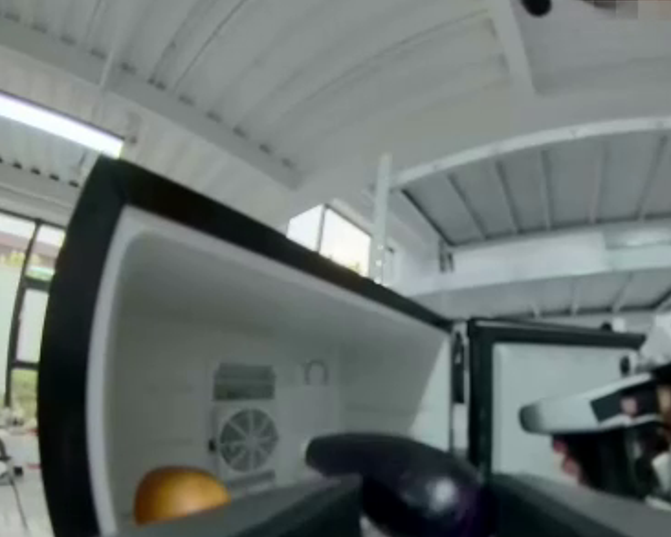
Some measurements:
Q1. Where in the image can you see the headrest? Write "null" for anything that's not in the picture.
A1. null

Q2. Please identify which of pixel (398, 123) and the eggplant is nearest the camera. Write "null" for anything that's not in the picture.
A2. eggplant

